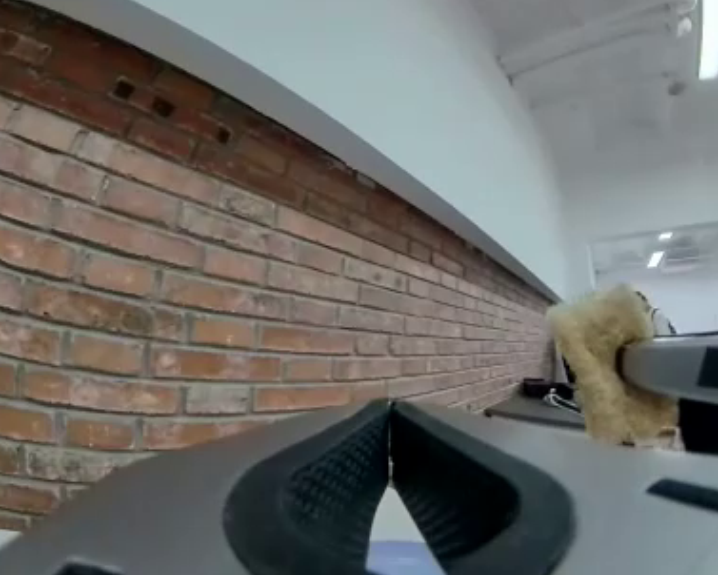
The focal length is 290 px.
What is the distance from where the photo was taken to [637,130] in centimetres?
192.6

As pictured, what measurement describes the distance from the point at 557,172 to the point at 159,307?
3617 millimetres

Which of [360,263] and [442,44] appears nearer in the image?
[360,263]

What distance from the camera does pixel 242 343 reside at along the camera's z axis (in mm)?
508

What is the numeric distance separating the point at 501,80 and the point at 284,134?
1674 mm

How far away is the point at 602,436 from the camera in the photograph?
110mm

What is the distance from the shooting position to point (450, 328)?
1013 millimetres

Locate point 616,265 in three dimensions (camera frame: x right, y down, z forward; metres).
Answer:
(3.801, -0.258, 3.332)

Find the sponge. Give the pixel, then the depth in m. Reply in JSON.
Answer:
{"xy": [608, 364], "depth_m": 0.116}

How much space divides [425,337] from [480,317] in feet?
1.481

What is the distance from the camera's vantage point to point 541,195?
5.853ft

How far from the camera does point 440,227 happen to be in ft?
3.290

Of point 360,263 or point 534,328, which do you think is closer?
point 360,263

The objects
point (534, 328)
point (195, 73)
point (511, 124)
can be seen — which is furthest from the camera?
point (534, 328)

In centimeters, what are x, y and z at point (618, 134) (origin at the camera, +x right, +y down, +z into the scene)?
(268.6, -156.9, 207.0)

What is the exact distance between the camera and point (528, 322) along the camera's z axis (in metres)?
1.778

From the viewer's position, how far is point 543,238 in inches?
66.70

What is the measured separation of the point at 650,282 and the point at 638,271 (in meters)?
0.246
